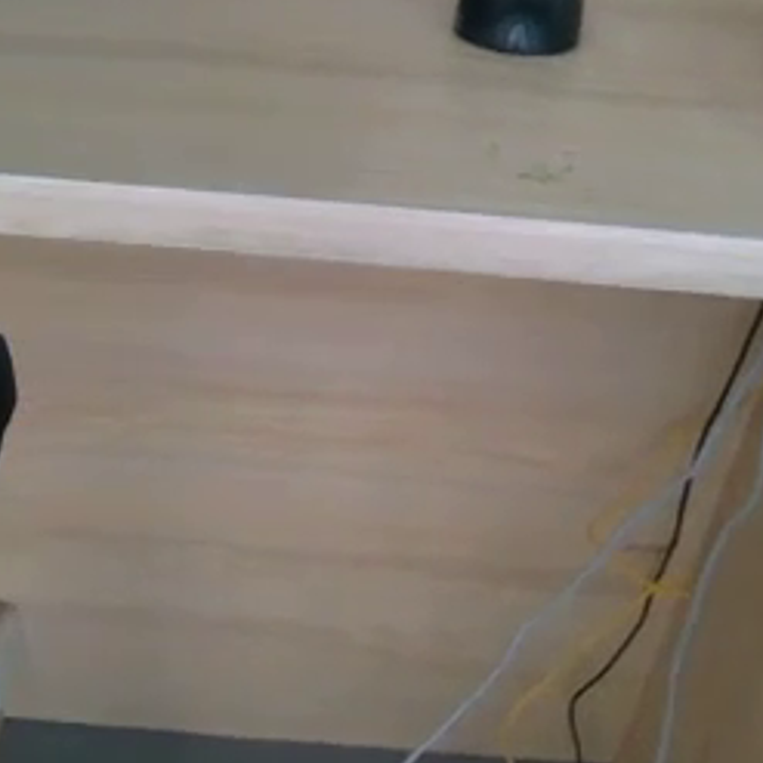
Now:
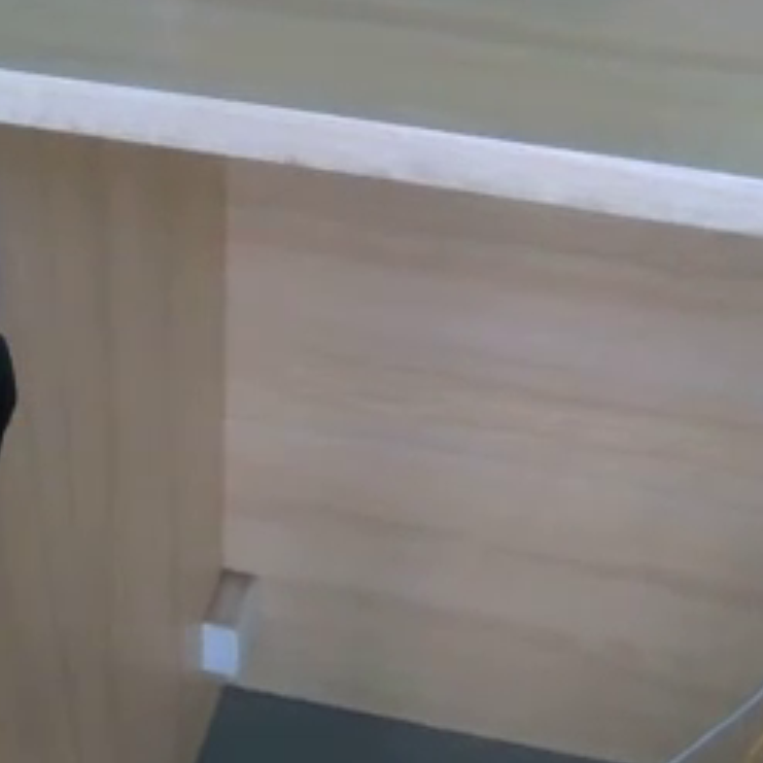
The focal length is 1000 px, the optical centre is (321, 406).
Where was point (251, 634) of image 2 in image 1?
[11, 665]
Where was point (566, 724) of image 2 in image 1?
[347, 715]
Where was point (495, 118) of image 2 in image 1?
out of view
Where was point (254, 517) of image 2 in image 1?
out of view
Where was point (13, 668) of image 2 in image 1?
out of view
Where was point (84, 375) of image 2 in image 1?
out of view
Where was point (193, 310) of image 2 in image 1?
out of view
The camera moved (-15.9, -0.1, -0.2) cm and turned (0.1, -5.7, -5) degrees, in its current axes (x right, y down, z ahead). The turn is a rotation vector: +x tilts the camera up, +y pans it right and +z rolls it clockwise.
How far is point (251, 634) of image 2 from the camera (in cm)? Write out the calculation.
Same point in image 1: (11, 665)
Lens distortion: small
With the camera's turn undone = (11, 665) rotated by (-0.1, 5.7, 5) degrees = (96, 637)
Shift in x = 96 - 251 = -155 px
Pixels from centre = 96 - 321 = -225 px
Depth = (focal length * move right - pixels from centre * move ahead) / shift = (1000 * (-15.9) - (-225) * (-0.2)) / (-155) = (-15900 - 45) / (-155) = -15945 / (-155) = 102.9 cm
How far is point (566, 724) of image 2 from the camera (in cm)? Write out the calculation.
Same point in image 1: (347, 715)
Lens distortion: small
With the camera's turn undone = (347, 715) rotated by (-0.1, 5.7, 5) degrees = (420, 724)
Shift in x = 420 - 566 = -146 px
Pixels from centre = 420 - 321 = 99 px
Depth = (focal length * move right - pixels from centre * move ahead) / shift = (1000 * (-15.9) - 99 * (-0.2)) / (-146) = (-15900 - (-19.8)) / (-146) = -15880.2 / (-146) = 108.8 cm
